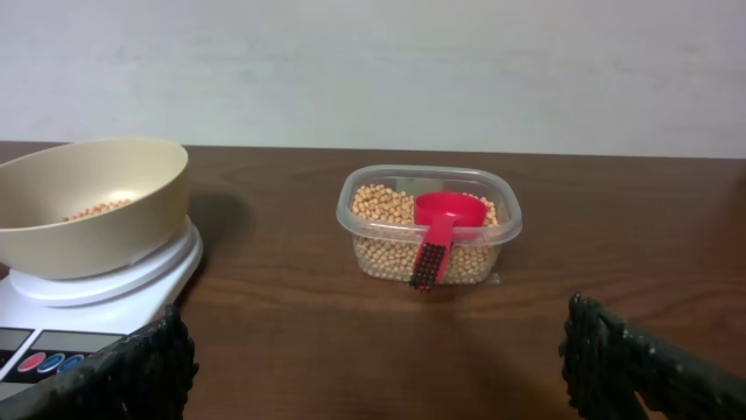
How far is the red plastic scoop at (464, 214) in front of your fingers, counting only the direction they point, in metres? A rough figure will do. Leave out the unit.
0.24
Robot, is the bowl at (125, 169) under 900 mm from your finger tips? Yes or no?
Yes.
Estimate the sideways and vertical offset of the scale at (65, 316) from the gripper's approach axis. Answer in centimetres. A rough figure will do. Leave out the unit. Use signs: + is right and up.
-23, -12
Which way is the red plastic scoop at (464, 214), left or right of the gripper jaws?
right
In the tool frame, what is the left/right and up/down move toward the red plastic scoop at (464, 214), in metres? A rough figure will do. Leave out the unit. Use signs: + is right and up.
0.09, -0.08
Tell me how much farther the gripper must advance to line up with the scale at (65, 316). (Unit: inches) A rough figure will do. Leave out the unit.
6
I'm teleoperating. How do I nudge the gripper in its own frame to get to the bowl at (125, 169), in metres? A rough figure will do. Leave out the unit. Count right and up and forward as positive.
-0.25, -0.05, 0.29
